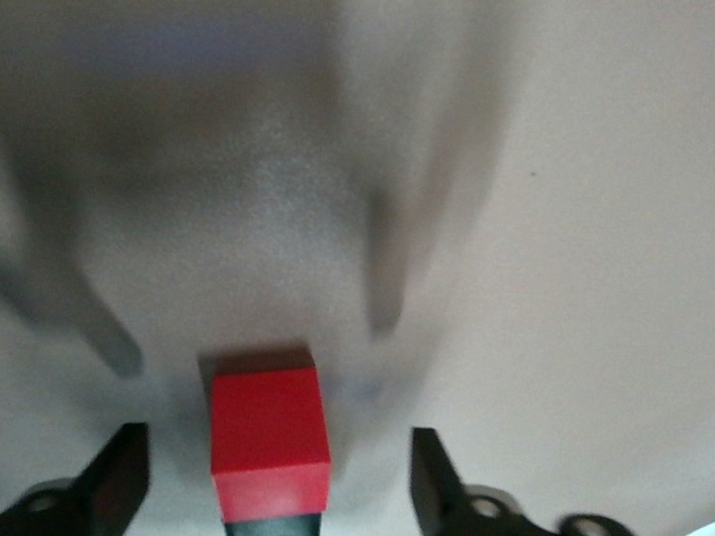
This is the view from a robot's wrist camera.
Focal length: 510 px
**Question:** Quick one: gripper-relative move to the black cube near column 277, row 530, all three components?
**Answer:** Left: 0.1 centimeters, down: 1.9 centimeters, back: 0.5 centimeters.

**Question:** For alignment with the red cube near column 266, row 440, how should the TCP move across and up or down in its own frame?
**Answer:** Left: 0.2 centimeters, up: 1.7 centimeters.

